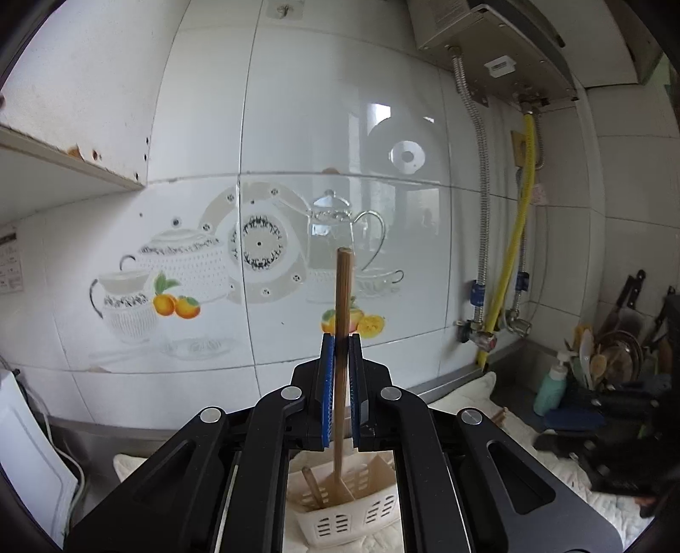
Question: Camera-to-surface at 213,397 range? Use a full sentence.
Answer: The z-distance from the camera to the surface at 213,397 is 31.8 cm.

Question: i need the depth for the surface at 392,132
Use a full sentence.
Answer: Measured from the camera, the surface at 392,132 is 34.8 cm away.

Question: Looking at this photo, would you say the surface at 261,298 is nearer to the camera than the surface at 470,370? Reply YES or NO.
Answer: YES

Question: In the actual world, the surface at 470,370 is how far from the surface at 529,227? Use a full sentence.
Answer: The Euclidean distance from the surface at 470,370 to the surface at 529,227 measures 37.2 cm.

